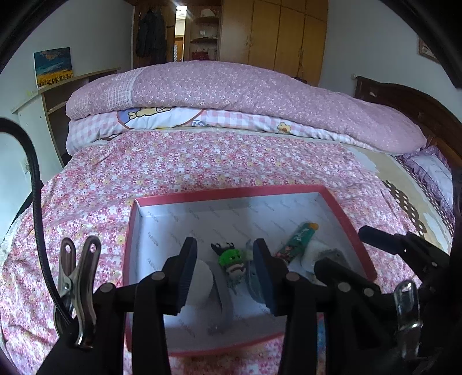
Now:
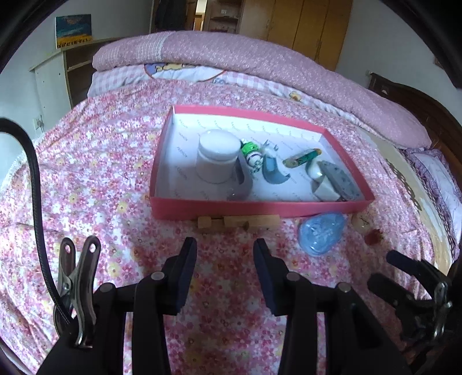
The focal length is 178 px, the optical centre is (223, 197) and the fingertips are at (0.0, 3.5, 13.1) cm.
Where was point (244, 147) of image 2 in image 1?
[222, 255]
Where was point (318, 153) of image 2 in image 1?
[314, 230]
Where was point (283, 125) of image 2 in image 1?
[273, 195]
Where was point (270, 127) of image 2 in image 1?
[257, 202]
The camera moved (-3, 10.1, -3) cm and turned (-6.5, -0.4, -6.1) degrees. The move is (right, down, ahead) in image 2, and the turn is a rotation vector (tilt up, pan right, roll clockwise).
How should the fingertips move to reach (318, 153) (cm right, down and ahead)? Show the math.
In image 1: (314, 230)
Lens distortion: too large to triangulate
Depth by eye ≈ 24.1 cm
Right of the camera ≈ 14.7 cm
Down from the camera ≈ -6.8 cm
From the fingertips = (right, down, depth) − fingertips = (14.7, -6.8, 24.1) − (0.0, 3.5, 13.1) = (14.7, -10.3, 11.0) cm
If I closed now, would that point be between the fingertips? no
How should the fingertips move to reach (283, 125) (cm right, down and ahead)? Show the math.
In image 1: (273, 195)
Lens distortion: too large to triangulate
Depth by eye ≈ 27.5 cm
Right of the camera ≈ 10.4 cm
Down from the camera ≈ -12.4 cm
From the fingertips = (right, down, depth) − fingertips = (10.4, -12.4, 27.5) − (0.0, 3.5, 13.1) = (10.4, -15.9, 14.4) cm
If I closed now, would that point be between the fingertips? no
